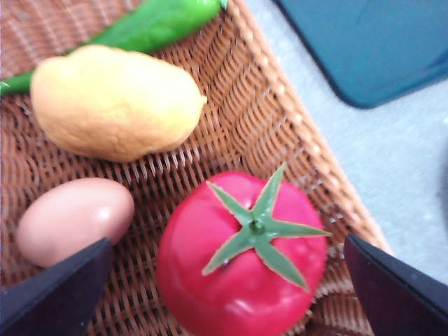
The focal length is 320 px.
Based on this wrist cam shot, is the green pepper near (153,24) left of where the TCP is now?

yes

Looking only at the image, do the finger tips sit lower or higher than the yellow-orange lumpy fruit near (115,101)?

lower

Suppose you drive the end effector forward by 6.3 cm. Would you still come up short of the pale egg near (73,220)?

no

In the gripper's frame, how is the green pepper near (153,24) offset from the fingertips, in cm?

left: 5, then up: 9, then forward: 12

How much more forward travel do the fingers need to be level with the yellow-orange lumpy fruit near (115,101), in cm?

6

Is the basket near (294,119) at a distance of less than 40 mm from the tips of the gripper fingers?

no

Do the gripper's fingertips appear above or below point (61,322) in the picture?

above

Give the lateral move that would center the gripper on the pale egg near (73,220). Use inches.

left: 3

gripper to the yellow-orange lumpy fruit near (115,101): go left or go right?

left

